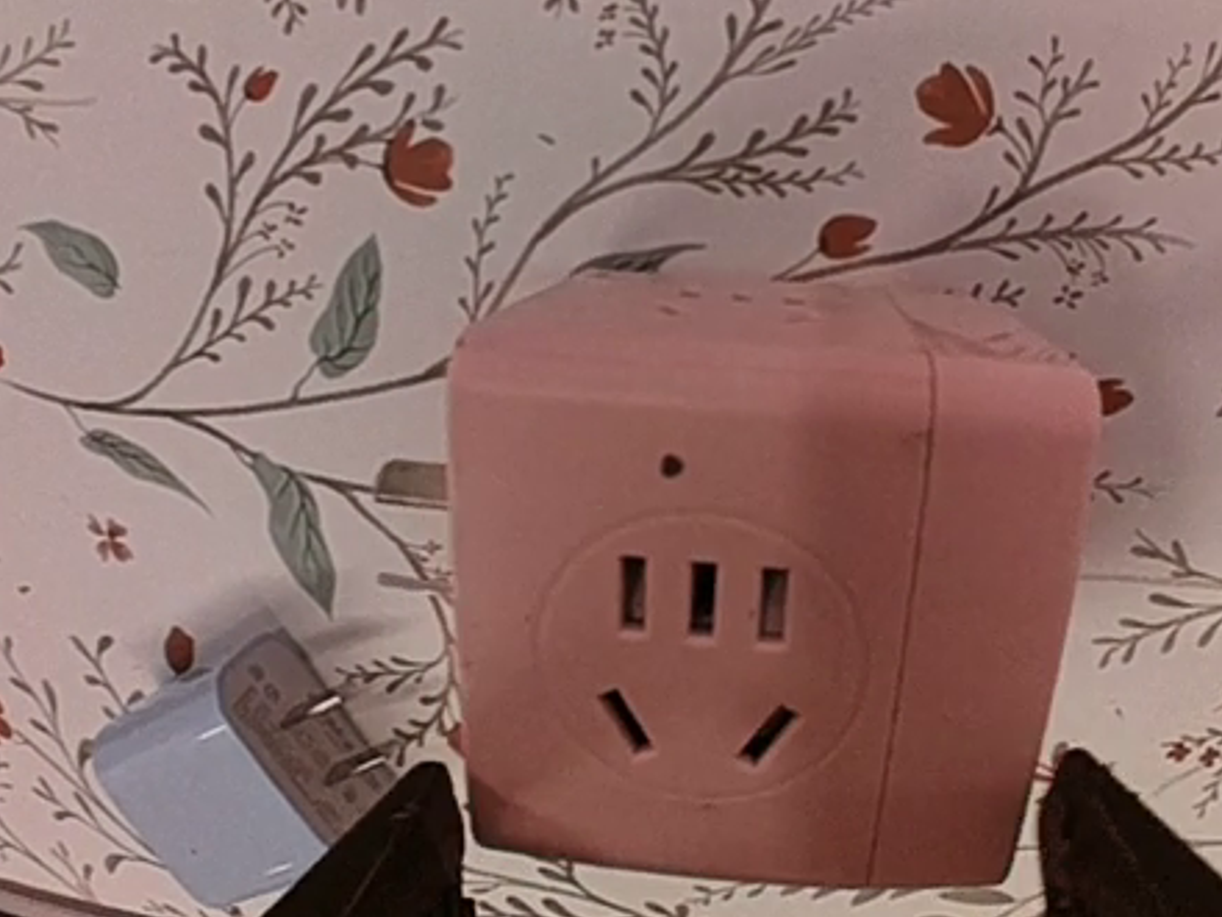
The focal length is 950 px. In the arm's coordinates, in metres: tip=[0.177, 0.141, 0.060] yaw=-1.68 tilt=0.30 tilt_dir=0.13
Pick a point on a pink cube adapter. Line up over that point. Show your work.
Pink cube adapter: pixel (765, 593)
Going straight down, the gripper lands at: (751, 810)
Offset right in the image ≈ 0.003 m
Offset up in the image ≈ 0.031 m
Image right, in the arm's axes = (cos(yaw), sin(yaw)) = (cos(-1.68), sin(-1.68)) = (-0.109, -0.994)
Image up, in the arm's axes = (-sin(yaw), cos(yaw)) = (0.994, -0.109)
Move = offset right · image right + offset up · image up = 0.003 · (-0.109, -0.994) + 0.031 · (0.994, -0.109) = (0.030, -0.006) m
Goal = tip + move = (0.177, 0.141) + (0.030, -0.006) = (0.207, 0.135) m
Length of the move = √(0.030² + (-0.006)²) = 0.031 m
Lined up before the move (within 0.02 m)? 0.031 ≥ 0.02, so no
